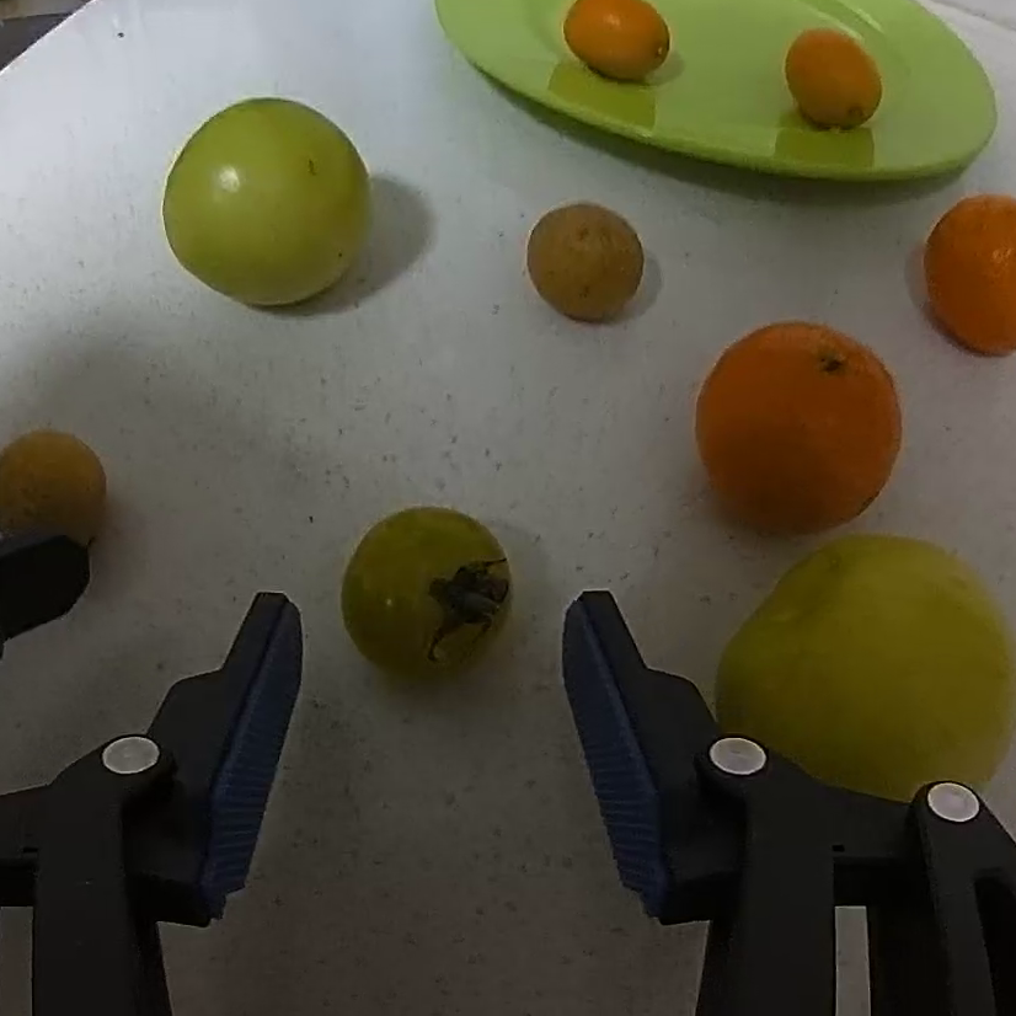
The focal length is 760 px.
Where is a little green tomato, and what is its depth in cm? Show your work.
Pixel: (427, 593)
Edges: (377, 667), (469, 517)
Apparent size = √((469 - 377)² + (667 - 517)²) = 176 px
Actual size ≈ 2.9 cm
Depth = focal length × actual size / apparent size = 760 × 2.9 / 176 = 12.5 cm
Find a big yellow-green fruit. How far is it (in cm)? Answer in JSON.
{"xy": [870, 668], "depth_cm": 8.4}
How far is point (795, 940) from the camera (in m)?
0.048
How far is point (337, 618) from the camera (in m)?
0.140
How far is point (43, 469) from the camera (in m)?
0.137
